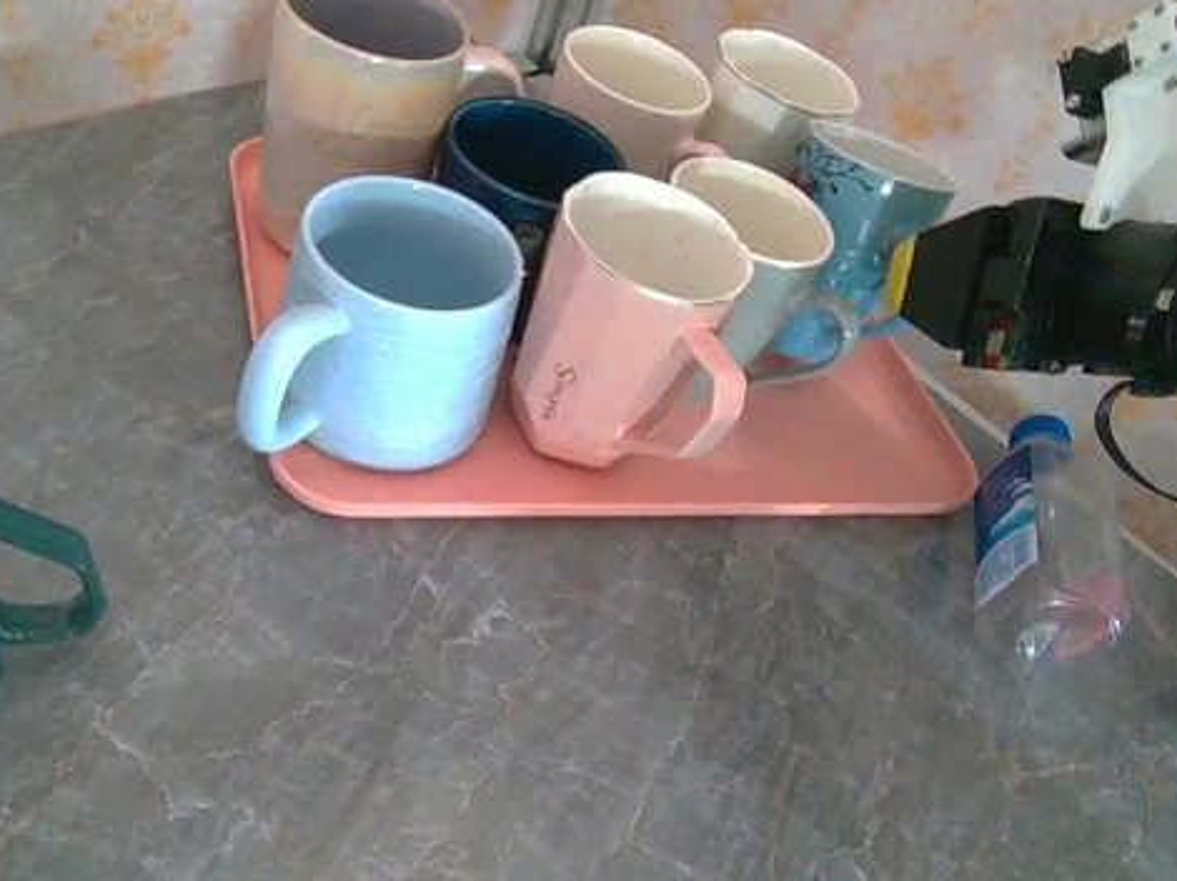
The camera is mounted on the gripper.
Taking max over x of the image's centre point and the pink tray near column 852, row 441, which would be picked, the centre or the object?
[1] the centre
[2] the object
2
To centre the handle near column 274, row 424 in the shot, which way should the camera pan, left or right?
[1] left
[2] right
1
